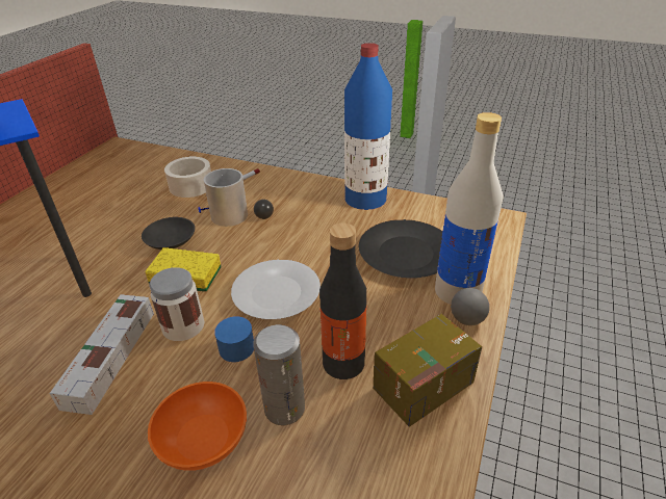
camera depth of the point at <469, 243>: 0.73 meters.
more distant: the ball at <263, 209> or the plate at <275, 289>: The ball.
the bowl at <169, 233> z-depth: 0.97 meters.
